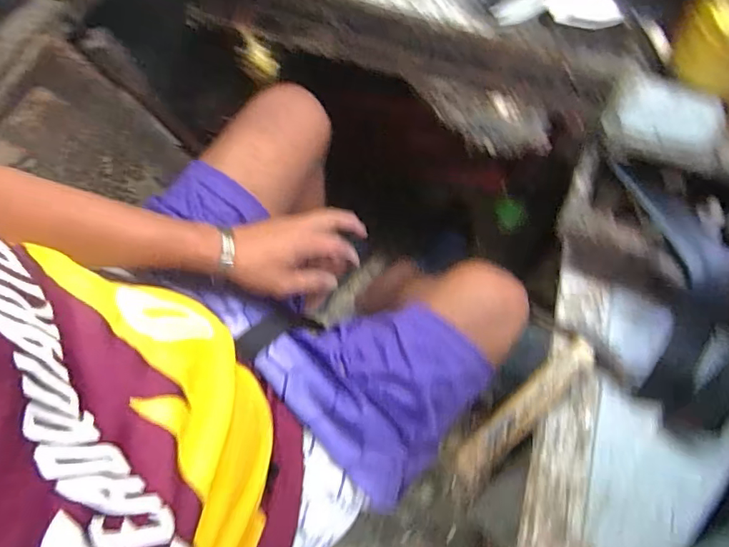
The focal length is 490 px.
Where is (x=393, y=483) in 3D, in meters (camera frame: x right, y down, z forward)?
(0.032, 0.215, 0.514)

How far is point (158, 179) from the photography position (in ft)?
3.10

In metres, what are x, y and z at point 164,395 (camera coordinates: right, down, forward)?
(-0.132, 0.080, 0.342)

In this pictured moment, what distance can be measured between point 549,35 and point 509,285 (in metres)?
0.27

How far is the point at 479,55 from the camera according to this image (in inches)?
21.20

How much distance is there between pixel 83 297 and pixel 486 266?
40.4cm

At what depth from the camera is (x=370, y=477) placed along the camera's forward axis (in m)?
0.51

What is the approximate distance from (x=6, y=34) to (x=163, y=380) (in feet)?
2.04

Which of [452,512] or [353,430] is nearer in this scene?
[353,430]

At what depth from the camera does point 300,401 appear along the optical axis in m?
0.52

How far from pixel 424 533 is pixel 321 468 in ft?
1.90

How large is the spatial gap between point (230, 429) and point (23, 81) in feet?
1.98

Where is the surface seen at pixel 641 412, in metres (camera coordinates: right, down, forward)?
(0.333, 0.166, 0.568)

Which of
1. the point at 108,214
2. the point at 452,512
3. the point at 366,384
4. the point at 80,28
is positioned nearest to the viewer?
the point at 108,214

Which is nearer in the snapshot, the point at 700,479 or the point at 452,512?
the point at 700,479

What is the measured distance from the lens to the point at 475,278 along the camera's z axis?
569 mm

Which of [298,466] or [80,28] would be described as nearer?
[298,466]

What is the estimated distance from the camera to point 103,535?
258 millimetres

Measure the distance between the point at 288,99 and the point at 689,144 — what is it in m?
0.47

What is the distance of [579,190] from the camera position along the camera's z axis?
1.804 feet

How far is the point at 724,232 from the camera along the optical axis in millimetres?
507

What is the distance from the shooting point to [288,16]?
0.61 m

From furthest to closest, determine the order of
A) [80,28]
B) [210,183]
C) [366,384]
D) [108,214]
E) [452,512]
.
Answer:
[452,512] → [80,28] → [210,183] → [366,384] → [108,214]
